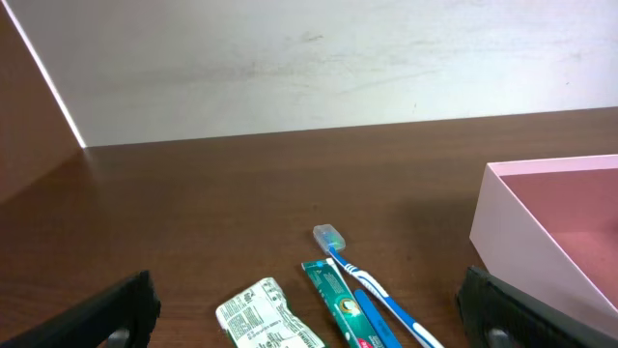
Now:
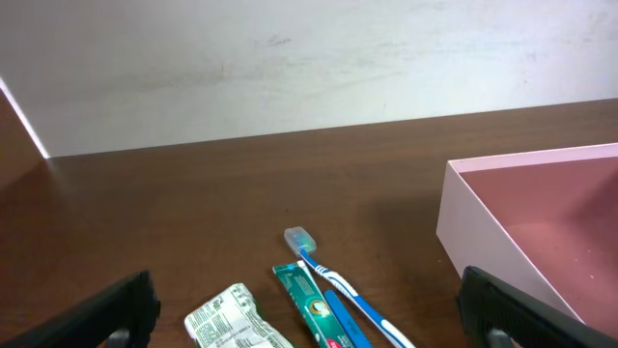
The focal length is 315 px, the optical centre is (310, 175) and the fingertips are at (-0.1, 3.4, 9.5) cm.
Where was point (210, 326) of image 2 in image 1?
[242, 318]
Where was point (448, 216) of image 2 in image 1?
[485, 220]
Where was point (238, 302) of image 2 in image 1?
[268, 296]
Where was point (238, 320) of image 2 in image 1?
[268, 314]
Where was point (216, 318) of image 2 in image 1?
[248, 310]
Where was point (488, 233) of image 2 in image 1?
[532, 239]
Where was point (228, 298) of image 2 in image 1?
[259, 291]
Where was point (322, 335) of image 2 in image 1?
[353, 334]
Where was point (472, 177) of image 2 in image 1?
[514, 181]
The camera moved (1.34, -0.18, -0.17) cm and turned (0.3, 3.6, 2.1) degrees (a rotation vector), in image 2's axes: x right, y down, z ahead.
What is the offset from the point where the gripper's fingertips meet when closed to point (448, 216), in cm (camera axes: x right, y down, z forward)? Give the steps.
Match in image 1: (485, 220)
Lens distortion: small
With the camera's turn undone = (485, 220) rotated by (-0.3, -3.6, -2.1) degrees = (462, 214)
Disparity in x = 462 - 448 = 14 px
Pixels from centre = 462 - 310 = 152 px
Depth = (focal length * move right - pixels from centre * move ahead) / disparity = (315 * 1.34 - 152 * (-0.17)) / 14 = (422.1 - (-25.84)) / 14 = 447.94 / 14 = 32.0 cm
Right of the camera ≈ 14.2 cm
Down from the camera ≈ 4.2 cm
From the fingertips = (right, down, depth) - fingertips = (14.2, 4.2, 32.0) - (-0.1, 3.4, 9.5) = (14.3, 0.8, 22.5) cm
Between the fingers? no
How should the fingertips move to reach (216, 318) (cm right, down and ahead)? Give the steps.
Match in image 1: (248, 310)
Lens distortion: small
With the camera's turn undone = (248, 310) rotated by (-0.3, -3.6, -2.1) degrees = (232, 316)
Disparity in x = 232 - 216 = 16 px
Pixels from centre = 232 - 310 = -78 px
Depth = (focal length * move right - pixels from centre * move ahead) / disparity = (315 * 1.34 - (-78) * (-0.17)) / 16 = (422.1 - 13.26) / 16 = 408.84 / 16 = 25.6 cm
Right of the camera ≈ -7.7 cm
Down from the camera ≈ 11.8 cm
From the fingertips = (right, down, depth) - fingertips = (-7.7, 11.8, 25.6) - (-0.1, 3.4, 9.5) = (-7.6, 8.4, 16.1) cm
Between the fingers? no
